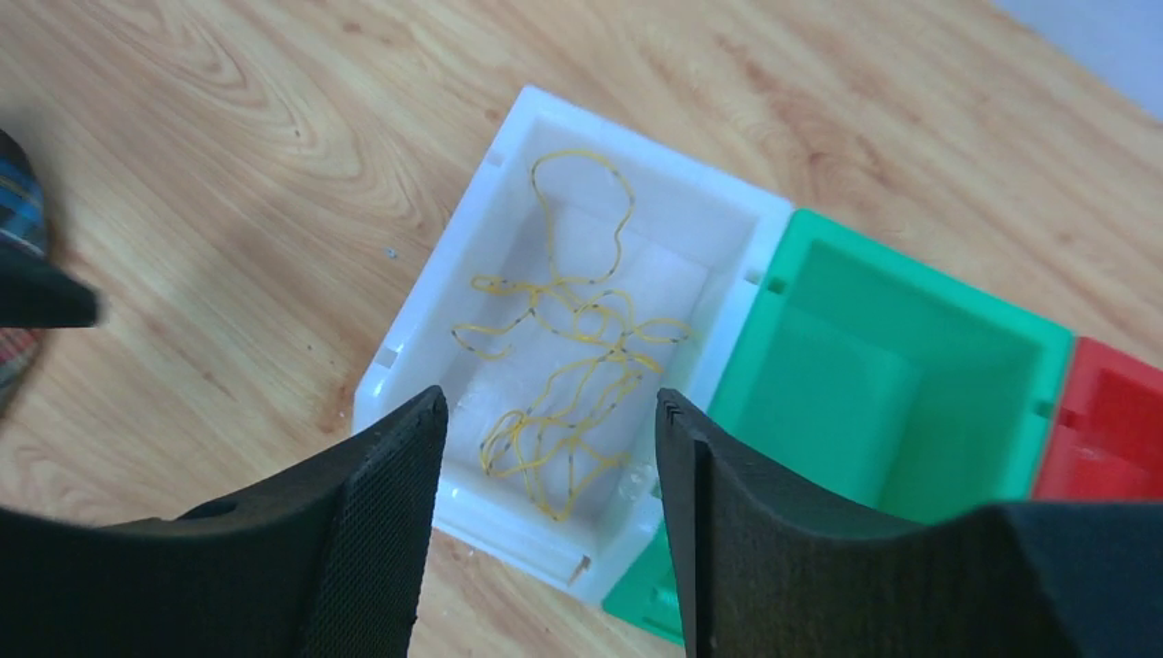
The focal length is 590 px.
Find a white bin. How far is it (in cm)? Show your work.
Position in the image: (708, 222)
Edges: (466, 541), (662, 146)
Apparent size = sqrt((662 - 466)**2 + (541 - 146)**2) = 441 px
Actual size ~ 18.4 cm
Depth = focal length * actual size / apparent size = 590 * 18.4 / 441 = 24.6 cm
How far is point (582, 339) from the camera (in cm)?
30.0
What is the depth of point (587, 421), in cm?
29.2
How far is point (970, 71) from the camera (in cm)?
33.9
